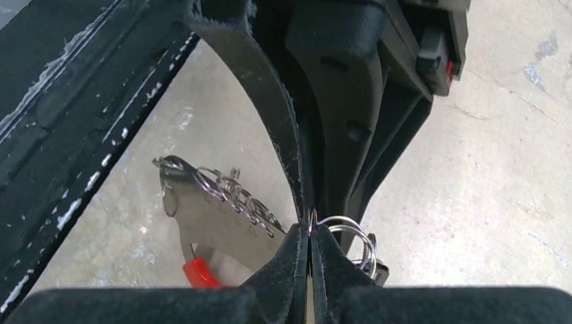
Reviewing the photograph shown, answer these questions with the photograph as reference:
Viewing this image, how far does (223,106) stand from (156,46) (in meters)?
0.07

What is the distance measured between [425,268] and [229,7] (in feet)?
0.67

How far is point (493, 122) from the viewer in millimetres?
310

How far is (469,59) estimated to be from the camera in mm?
335

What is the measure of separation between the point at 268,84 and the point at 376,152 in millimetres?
55

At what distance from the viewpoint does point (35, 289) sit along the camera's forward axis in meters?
0.23

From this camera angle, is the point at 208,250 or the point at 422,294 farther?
the point at 208,250

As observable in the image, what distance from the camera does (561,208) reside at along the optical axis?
0.28m

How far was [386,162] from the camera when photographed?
185mm

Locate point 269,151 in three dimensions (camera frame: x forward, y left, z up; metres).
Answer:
(0.281, 0.010, 0.007)

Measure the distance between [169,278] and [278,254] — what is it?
149 mm

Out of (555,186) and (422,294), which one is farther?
(555,186)

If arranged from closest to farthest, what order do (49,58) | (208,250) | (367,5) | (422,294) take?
(422,294), (367,5), (208,250), (49,58)

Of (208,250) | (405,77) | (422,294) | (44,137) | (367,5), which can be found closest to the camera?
(422,294)

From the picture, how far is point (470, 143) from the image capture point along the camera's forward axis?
299mm

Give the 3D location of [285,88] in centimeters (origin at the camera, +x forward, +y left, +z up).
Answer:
(13.2, 0.0, 2.2)

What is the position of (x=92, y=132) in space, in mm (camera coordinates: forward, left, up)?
(272, 118, 19)

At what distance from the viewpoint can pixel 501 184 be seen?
28.7 centimetres

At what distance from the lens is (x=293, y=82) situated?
0.13 meters

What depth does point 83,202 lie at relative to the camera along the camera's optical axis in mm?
254

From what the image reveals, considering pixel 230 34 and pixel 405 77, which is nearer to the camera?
pixel 230 34

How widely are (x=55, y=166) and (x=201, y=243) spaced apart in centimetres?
9.9

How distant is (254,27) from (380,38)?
1.28 inches
